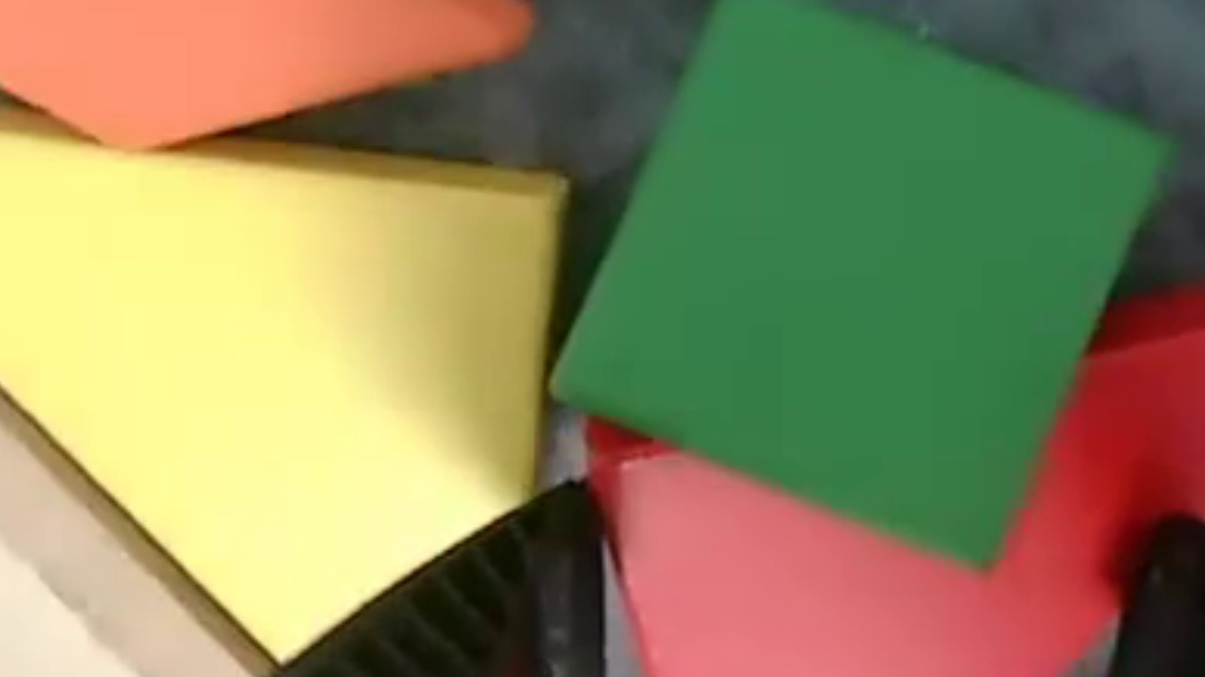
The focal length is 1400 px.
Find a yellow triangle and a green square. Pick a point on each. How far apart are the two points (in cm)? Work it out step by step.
Yellow triangle: at (281, 343), depth: about 12.9 cm
Green square: at (846, 302), depth: about 11.2 cm
Difference in the image plane: about 5.1 cm
Depth difference = 12.9 - 11.2 = 1.7 cm
Straight-line distance = sqrt(difference in the image plane^2 + depth difference^2) = sqrt(5.1^2 + 1.7^2) = 5.4 cm
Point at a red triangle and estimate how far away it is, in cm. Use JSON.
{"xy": [840, 669], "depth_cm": 13.3}
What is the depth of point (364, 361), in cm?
12.9
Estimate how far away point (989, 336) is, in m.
0.112
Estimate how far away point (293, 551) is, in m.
0.138
